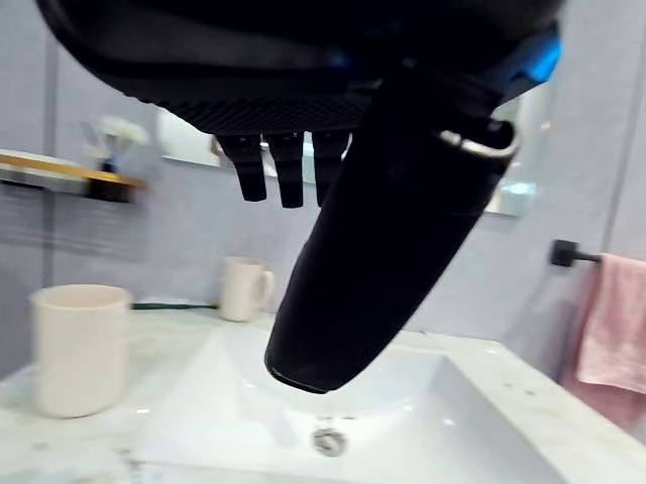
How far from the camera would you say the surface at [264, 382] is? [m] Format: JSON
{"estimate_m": 0.526}

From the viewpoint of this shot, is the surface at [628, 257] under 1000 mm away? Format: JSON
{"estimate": true}

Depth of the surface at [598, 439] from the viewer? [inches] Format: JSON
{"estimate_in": 17.5}

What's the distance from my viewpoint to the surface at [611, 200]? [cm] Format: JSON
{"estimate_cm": 67.7}

